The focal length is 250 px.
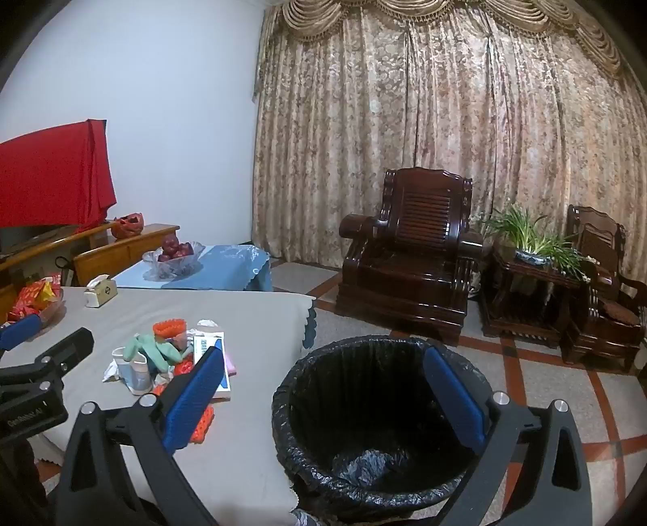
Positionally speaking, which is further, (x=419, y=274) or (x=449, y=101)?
(x=449, y=101)

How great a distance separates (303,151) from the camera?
227.2 centimetres

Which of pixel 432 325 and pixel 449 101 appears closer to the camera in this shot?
pixel 432 325

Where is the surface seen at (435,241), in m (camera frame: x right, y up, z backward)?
(0.824, 0.252, -1.694)

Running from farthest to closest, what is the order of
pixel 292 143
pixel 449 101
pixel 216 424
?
1. pixel 292 143
2. pixel 449 101
3. pixel 216 424

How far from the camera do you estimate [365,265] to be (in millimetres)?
1438

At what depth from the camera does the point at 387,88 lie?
1671mm

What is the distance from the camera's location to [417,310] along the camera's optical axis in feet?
4.318

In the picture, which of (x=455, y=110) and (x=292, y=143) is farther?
(x=292, y=143)

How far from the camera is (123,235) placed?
121.9 cm

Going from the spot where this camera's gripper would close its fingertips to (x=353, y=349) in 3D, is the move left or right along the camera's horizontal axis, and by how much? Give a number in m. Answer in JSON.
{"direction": "right", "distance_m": 0.054}

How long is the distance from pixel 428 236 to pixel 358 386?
5.052 ft

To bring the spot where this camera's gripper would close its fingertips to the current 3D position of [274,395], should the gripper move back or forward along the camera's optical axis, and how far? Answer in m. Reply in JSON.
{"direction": "forward", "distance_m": 0.199}

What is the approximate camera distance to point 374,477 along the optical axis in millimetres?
412

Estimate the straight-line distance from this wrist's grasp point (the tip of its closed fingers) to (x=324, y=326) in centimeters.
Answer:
137.5

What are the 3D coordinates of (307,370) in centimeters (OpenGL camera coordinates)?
(-2.8, -15.5, -38.7)

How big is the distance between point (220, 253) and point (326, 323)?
0.760 metres

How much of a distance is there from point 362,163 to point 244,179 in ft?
4.360

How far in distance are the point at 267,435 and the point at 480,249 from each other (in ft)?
3.985

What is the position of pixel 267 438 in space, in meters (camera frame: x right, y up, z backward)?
(-0.076, -0.222, -0.281)

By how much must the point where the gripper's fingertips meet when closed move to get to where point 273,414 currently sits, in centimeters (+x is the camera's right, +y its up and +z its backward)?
(-7.0, -15.2, -16.6)

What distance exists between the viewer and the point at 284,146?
234.7 centimetres

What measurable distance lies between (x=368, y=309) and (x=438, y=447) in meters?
1.123

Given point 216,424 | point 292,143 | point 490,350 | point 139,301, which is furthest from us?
point 292,143

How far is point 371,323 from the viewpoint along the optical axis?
4.974 feet

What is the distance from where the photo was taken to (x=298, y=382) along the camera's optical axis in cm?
36.0

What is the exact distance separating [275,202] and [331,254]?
854 mm
